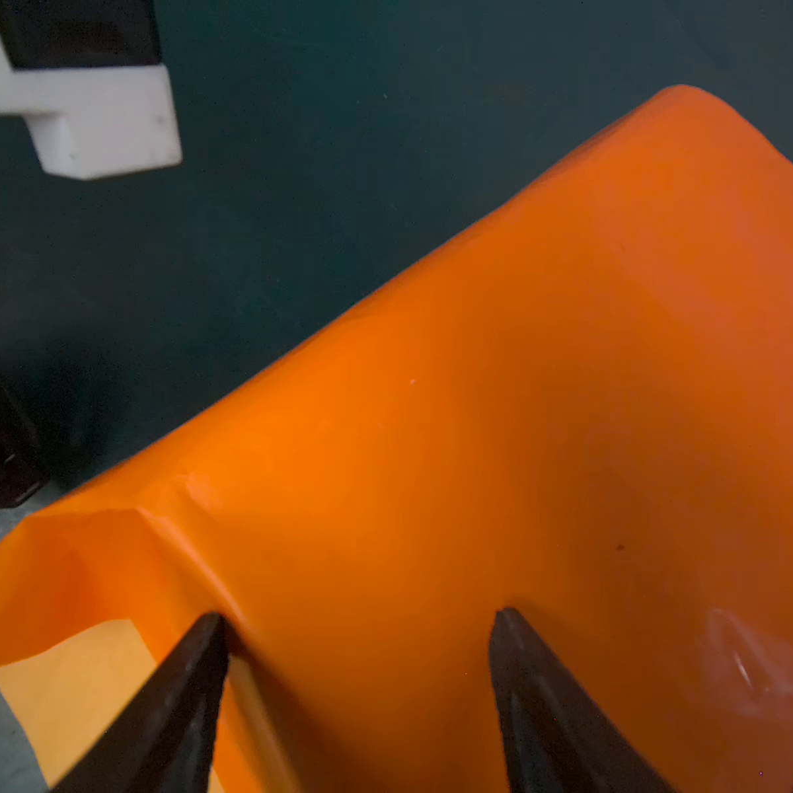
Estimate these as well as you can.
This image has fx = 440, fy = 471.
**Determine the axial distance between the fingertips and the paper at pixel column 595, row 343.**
5.7 cm.

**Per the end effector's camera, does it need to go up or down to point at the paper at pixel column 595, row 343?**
Up.

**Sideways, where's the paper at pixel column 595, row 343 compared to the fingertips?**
7.2 cm to the right.

